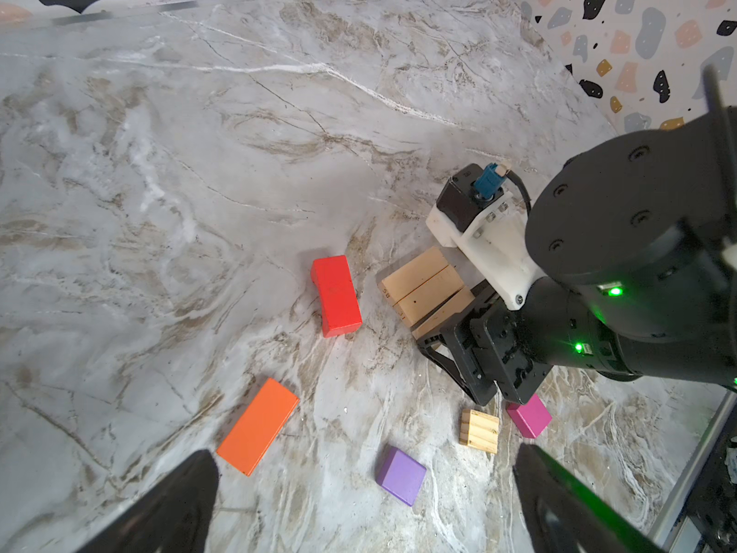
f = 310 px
Judging by the photo, is the magenta cube near <529, 416> more to the left or more to the right than the red block near <336, 296>?
[a] left
[b] right
[b]
Suppose the gripper doesn't move. Would the purple cube near <400, 473> need to move left to come in line with it?
[a] Yes
[b] No
[a]
In the photo, is the red block near <336, 296> further right or further left than the tan cube near <480, 431>?
[a] right
[b] left
[b]
Is the orange block near <259, 424> offset to the left relative to the end effector?
[a] No
[b] Yes
[b]
To reach the tan cube near <480, 431> in this image, which way should the red block near <336, 296> go vertically?
[a] down
[b] up
[a]
Relative to the purple cube near <400, 473>, is the red block near <336, 296> up or down in the image?
[a] up
[b] down
[a]
Is advancing the gripper 20 cm too little to take its fingertips up to the tan cube near <480, 431>?
[a] No
[b] Yes
[a]
